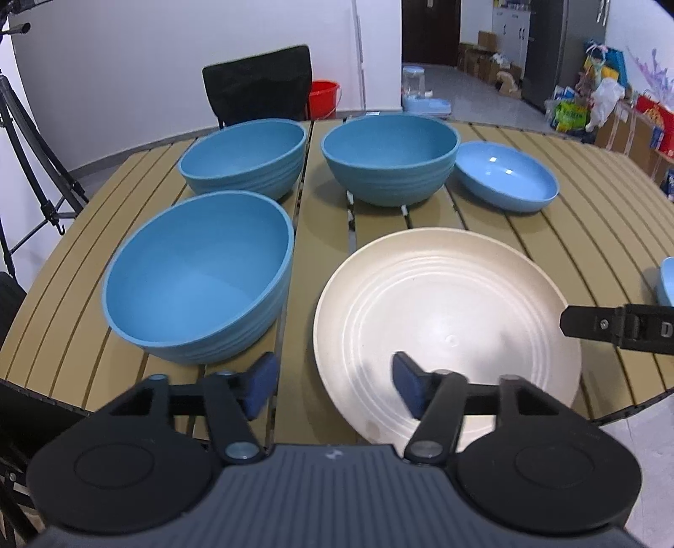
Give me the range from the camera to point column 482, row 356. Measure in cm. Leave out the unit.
20.7
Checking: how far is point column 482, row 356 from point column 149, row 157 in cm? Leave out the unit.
64.3
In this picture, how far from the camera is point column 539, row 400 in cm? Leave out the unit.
7.5
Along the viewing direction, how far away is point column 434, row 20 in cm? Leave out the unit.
264.8
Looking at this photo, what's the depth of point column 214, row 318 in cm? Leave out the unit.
24.7
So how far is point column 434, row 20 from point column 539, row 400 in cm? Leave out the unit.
421.6
